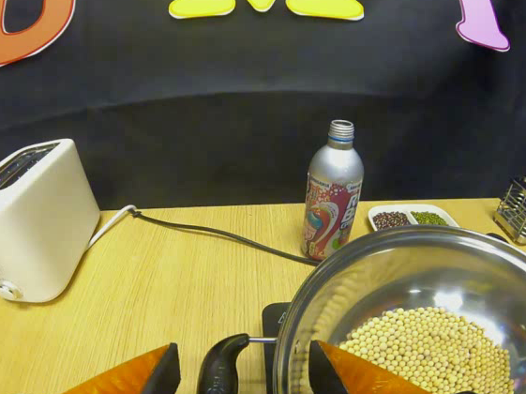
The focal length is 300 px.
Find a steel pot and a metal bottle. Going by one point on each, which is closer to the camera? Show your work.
Steel pot: at (449, 275), depth ≈ 22.2 cm
Metal bottle: at (333, 190), depth ≈ 30.4 cm
Comparison: 22.2 < 30.4
Closer to the camera: steel pot
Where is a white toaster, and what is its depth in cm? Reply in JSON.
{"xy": [27, 219], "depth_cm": 26.3}
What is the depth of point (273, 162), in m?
0.57
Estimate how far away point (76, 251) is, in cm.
36.1
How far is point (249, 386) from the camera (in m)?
0.23
